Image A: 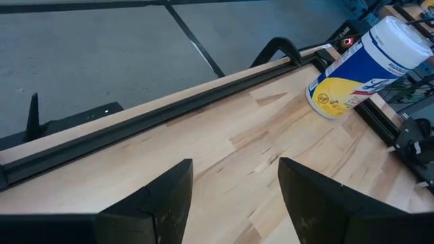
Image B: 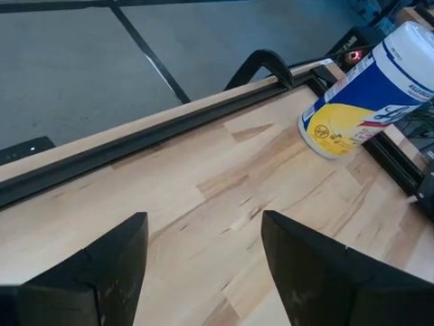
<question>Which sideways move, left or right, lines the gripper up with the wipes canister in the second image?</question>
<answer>Right</answer>
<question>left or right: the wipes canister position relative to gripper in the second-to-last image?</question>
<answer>Right</answer>
